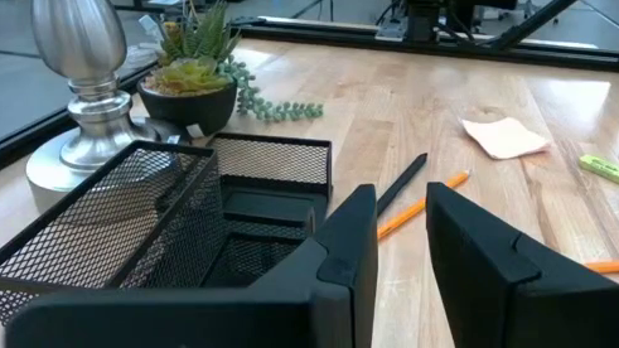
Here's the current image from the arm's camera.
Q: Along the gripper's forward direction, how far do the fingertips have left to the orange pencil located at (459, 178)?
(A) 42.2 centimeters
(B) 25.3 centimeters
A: (B) 25.3 centimeters
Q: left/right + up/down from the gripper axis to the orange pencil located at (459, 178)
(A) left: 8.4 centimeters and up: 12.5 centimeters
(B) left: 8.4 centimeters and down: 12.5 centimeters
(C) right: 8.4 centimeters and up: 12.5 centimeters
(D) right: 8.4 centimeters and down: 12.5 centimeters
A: (D) right: 8.4 centimeters and down: 12.5 centimeters
